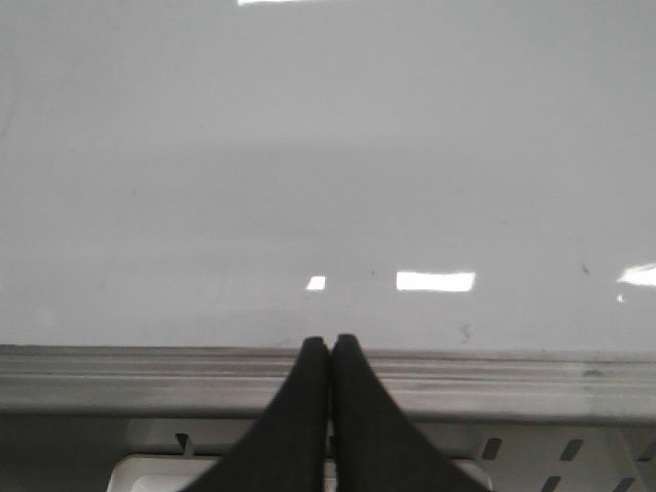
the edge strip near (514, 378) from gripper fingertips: 61 millimeters
